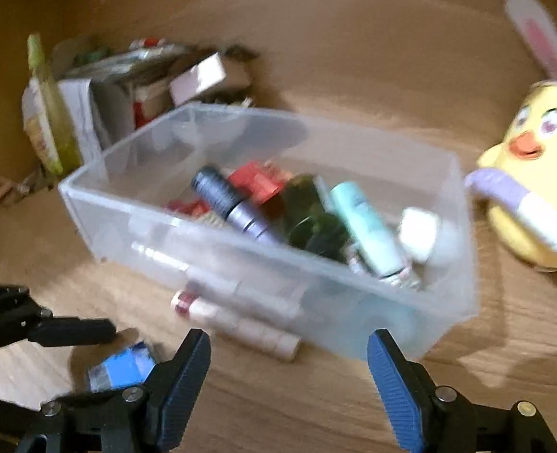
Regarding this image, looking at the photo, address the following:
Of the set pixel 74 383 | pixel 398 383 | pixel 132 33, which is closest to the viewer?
pixel 398 383

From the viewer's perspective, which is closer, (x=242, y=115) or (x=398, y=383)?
(x=398, y=383)

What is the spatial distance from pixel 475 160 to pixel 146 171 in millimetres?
360

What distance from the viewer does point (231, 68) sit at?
30.6cm

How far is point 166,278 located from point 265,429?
0.117 m

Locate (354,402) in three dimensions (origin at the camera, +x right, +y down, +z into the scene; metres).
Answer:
(0.041, 0.094, 0.135)

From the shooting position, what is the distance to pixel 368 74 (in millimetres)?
297

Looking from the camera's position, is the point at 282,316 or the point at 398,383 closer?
the point at 398,383

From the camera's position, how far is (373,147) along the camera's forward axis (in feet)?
0.755

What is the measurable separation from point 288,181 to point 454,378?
180mm

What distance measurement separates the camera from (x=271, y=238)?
0.657 feet

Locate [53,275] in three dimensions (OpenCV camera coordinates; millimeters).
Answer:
(-203, 37, 207)

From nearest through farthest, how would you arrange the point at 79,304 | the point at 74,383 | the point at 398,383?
the point at 398,383 → the point at 74,383 → the point at 79,304

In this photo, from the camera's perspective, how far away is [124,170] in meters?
0.221

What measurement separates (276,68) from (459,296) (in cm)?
33.1

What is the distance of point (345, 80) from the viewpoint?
312 millimetres

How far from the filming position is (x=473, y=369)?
14.2 cm

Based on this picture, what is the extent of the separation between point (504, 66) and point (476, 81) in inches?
1.63

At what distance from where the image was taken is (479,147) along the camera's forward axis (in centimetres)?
28.6

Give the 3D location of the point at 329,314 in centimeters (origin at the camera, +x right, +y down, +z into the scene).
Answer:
(2.4, 4.1, 13.3)

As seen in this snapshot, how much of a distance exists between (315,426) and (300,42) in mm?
366

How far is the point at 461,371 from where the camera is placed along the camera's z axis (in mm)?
142

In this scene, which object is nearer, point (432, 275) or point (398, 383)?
point (398, 383)
